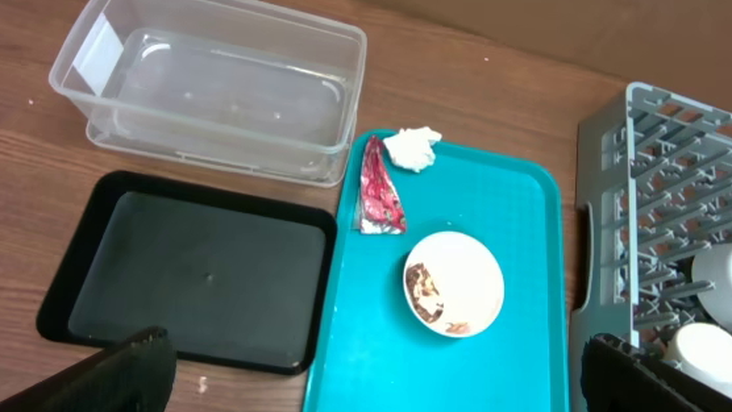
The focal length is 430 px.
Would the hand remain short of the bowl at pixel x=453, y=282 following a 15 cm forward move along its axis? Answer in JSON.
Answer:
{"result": true}
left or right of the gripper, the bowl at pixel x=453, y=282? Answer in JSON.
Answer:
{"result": "right"}
